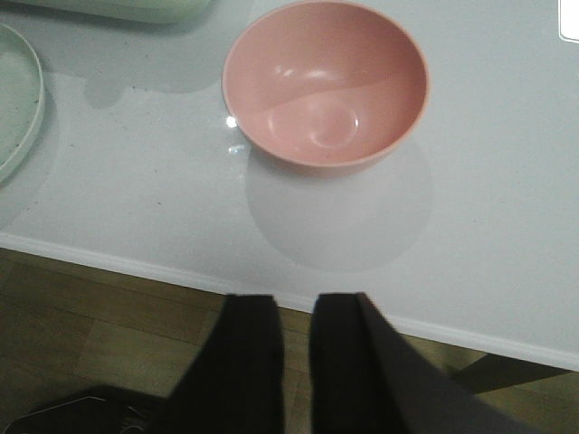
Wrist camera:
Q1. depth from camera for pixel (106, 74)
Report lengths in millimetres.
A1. I'd estimate 366 millimetres.

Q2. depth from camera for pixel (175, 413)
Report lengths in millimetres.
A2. I'd estimate 69 millimetres.

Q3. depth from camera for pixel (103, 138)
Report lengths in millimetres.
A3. I'd estimate 342 millimetres.

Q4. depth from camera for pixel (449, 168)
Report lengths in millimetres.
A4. I'd estimate 329 millimetres.

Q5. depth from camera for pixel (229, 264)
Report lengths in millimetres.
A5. I'd estimate 303 millimetres.

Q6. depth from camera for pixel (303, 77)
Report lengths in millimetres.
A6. I'd estimate 349 millimetres.

